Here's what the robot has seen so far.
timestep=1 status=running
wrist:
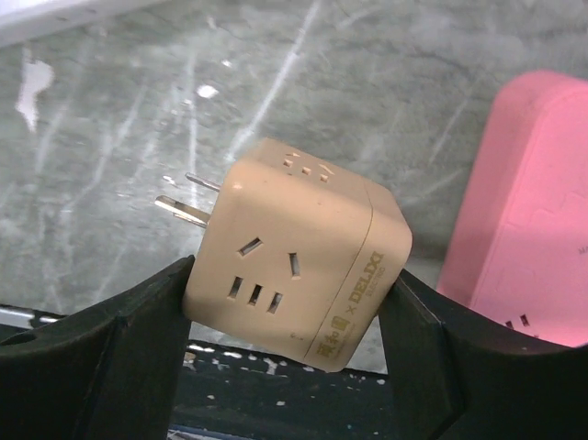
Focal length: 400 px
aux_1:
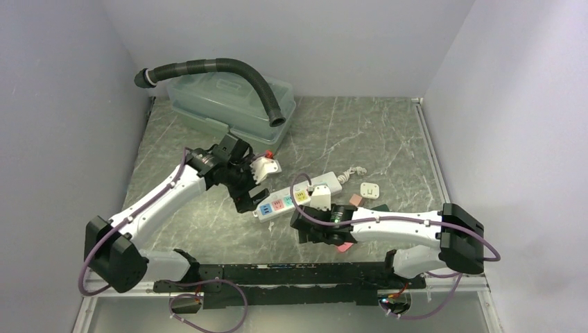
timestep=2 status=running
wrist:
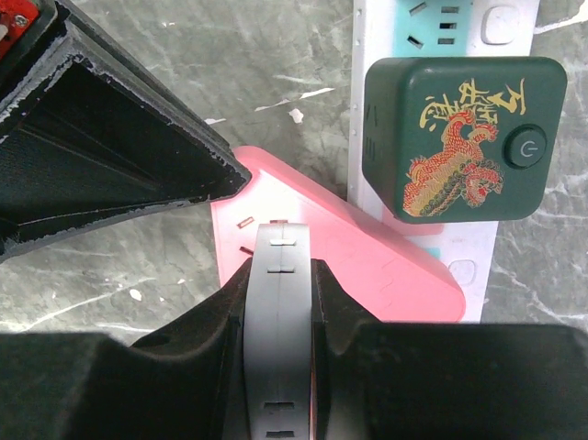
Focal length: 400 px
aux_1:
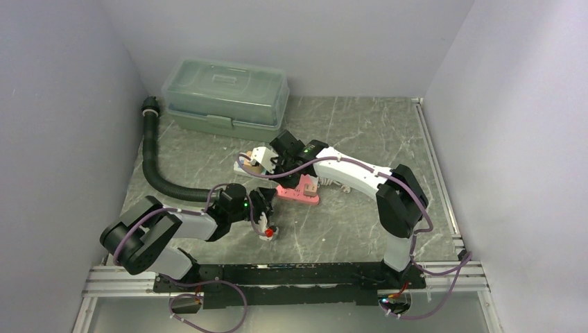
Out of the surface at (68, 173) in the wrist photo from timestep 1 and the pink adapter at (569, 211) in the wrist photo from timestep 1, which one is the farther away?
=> The surface at (68, 173) in the wrist photo from timestep 1.
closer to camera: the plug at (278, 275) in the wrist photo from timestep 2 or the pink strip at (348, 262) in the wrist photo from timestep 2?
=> The plug.
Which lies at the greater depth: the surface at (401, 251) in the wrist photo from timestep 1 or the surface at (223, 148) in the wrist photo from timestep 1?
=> The surface at (223, 148) in the wrist photo from timestep 1.
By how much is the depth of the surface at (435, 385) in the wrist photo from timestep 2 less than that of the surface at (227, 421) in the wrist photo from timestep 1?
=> 20.8cm.
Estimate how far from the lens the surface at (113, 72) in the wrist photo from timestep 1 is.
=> 18.2cm.
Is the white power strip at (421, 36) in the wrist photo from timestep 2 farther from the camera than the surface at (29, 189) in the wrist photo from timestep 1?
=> Nope.
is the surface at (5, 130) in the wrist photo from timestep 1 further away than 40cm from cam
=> Nope.
